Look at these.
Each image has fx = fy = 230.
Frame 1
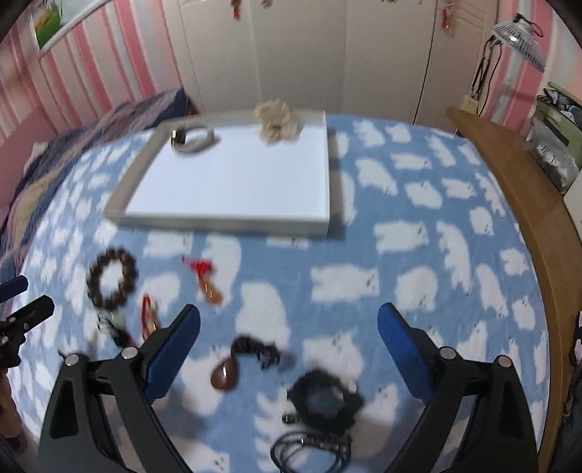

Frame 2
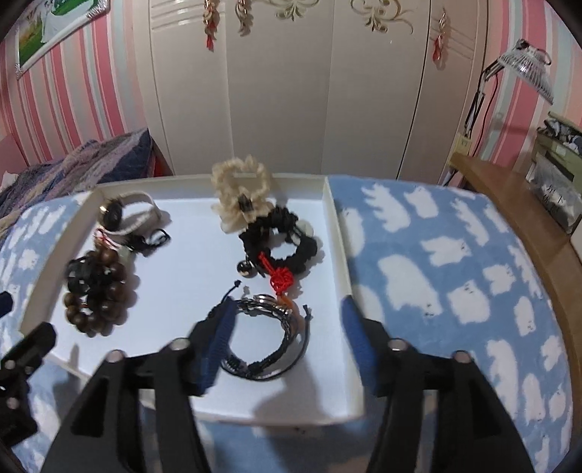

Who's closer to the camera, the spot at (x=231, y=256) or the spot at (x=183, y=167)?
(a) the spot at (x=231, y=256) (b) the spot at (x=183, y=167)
a
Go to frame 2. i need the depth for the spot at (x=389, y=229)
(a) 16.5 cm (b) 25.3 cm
b
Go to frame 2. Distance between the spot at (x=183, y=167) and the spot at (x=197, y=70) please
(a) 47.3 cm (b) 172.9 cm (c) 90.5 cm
a
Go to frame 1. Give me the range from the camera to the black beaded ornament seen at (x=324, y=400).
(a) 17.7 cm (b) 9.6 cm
a
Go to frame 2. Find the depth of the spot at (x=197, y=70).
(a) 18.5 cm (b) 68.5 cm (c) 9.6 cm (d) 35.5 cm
b
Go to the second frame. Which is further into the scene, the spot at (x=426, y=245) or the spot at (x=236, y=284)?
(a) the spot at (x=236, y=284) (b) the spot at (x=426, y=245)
b
